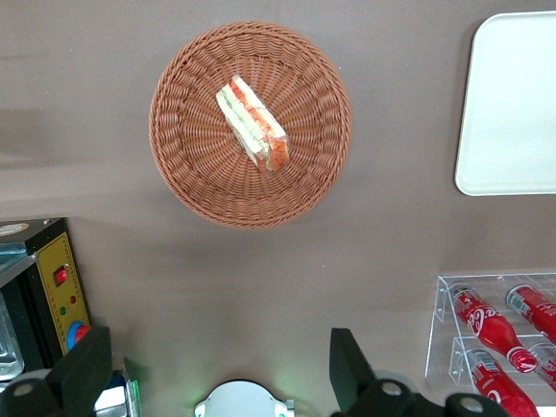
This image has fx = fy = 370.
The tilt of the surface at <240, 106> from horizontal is 52°.
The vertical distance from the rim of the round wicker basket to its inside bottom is 48 mm.
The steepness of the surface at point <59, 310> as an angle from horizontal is 89°.
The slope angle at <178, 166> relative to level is 56°.
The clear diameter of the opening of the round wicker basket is 275 mm.
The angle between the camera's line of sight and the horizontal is 73°.
